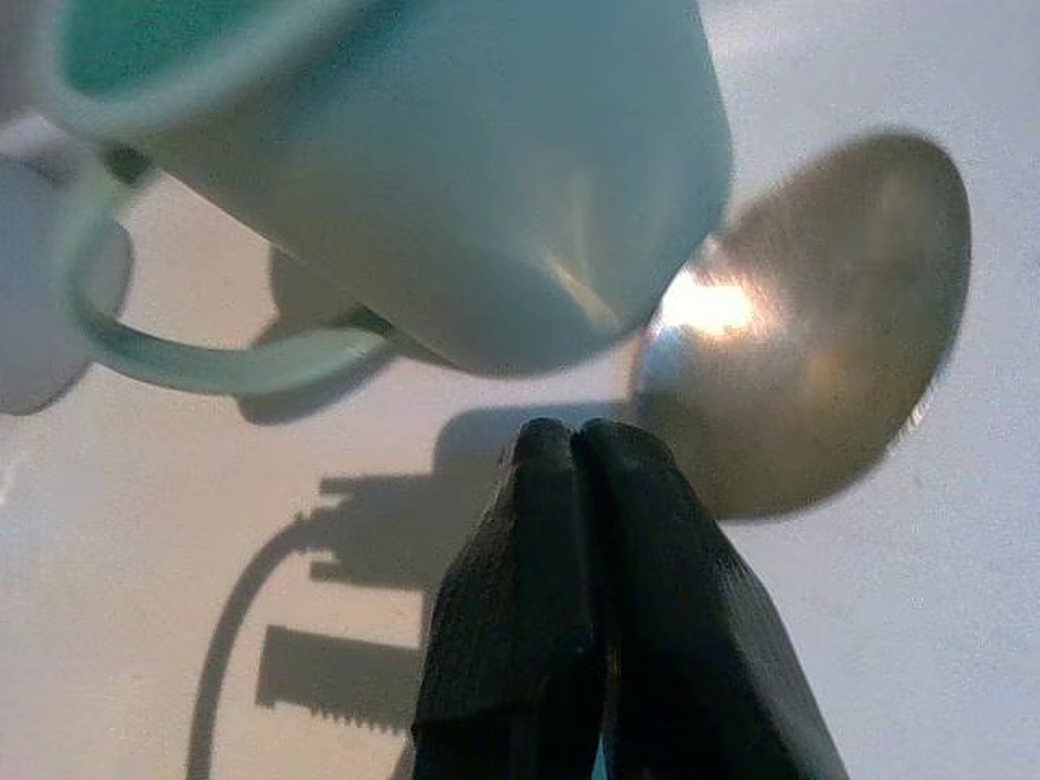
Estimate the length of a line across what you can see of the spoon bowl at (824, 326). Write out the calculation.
Real span ~ 4.4 cm
Endpoints: (730, 230), (913, 417)
Span in the image = sqrt((913 - 730)**2 + (417 - 230)**2) = 262 px
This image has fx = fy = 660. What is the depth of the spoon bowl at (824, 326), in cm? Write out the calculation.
Depth = focal length * real span / span in the image = 660 * 4.4 / 262 = 11.1 cm
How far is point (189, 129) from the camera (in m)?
0.069
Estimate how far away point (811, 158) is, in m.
0.119
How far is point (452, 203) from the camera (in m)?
0.085
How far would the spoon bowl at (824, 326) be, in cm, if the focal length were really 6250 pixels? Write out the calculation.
Depth = focal length * real span / span in the image = 6250 * 4.4 / 262 = 105.0 cm
